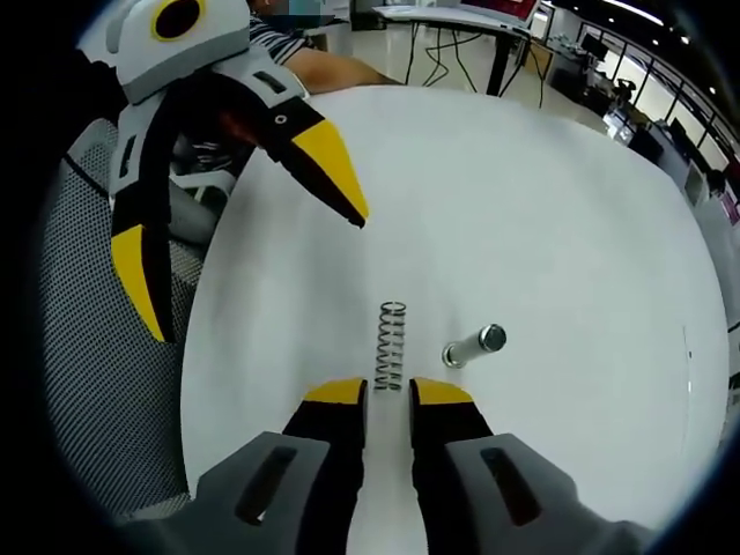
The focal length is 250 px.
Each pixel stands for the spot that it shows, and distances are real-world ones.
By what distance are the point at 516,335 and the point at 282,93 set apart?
0.645 ft

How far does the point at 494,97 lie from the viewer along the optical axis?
12.70 inches

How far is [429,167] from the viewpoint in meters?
0.22

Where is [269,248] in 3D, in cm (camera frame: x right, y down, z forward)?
(-8.6, -2.1, 17.8)

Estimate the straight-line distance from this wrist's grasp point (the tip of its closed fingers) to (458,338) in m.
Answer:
0.05

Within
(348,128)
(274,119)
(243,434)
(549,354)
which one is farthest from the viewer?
(348,128)

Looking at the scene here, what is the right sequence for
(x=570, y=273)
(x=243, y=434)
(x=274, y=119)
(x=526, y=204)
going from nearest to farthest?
(x=274, y=119) < (x=243, y=434) < (x=570, y=273) < (x=526, y=204)

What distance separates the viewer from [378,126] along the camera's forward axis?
0.26m

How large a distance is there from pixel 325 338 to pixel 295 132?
0.12 metres

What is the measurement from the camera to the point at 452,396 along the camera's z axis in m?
0.09

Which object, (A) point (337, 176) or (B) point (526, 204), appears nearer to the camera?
(A) point (337, 176)

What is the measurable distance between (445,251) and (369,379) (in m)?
0.10

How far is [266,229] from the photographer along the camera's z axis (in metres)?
0.19

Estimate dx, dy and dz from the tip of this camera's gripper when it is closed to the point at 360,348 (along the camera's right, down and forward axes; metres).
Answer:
(-0.016, -0.017, 0.018)

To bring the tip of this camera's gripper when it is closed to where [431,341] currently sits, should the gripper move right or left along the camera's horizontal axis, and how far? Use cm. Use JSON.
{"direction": "right", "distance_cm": 2.8}

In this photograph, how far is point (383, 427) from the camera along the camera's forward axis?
121 mm

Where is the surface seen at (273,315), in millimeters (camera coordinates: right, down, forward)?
(-72, 27, 153)

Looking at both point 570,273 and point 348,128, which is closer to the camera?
point 570,273

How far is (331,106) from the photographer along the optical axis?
0.29 metres

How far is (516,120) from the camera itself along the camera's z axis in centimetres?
28.3

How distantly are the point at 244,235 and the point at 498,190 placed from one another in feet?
0.77

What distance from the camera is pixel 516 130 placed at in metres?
0.27

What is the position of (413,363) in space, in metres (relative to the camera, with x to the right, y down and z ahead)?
(0.020, 0.053, 0.138)

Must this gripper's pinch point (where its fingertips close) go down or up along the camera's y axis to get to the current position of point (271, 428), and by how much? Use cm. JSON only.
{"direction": "down", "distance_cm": 3.3}

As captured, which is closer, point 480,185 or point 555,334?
point 555,334

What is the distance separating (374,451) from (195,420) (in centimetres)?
12.9

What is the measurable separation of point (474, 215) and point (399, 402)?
153 millimetres
